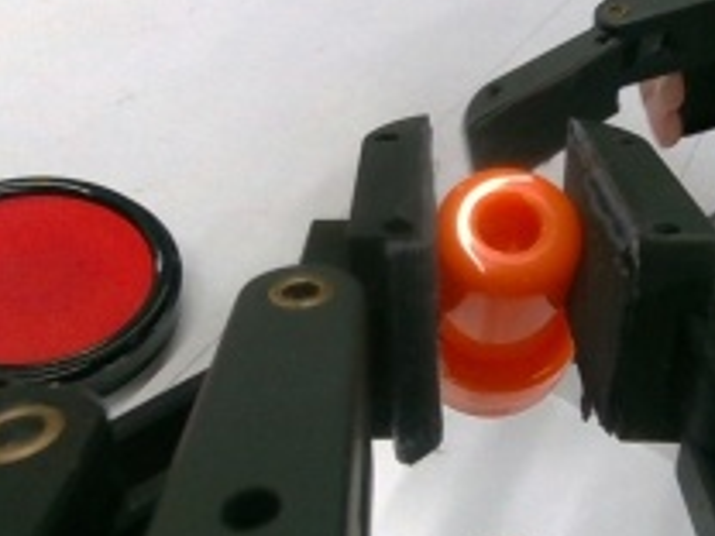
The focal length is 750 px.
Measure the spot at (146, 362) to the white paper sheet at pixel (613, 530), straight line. Approximately 12.5 cm
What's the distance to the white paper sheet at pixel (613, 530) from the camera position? Approximately 18.4 cm
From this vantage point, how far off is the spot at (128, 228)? Approximately 20.9 cm
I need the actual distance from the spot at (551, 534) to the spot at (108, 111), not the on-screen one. Approximately 19.1 cm
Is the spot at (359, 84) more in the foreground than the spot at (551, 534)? No
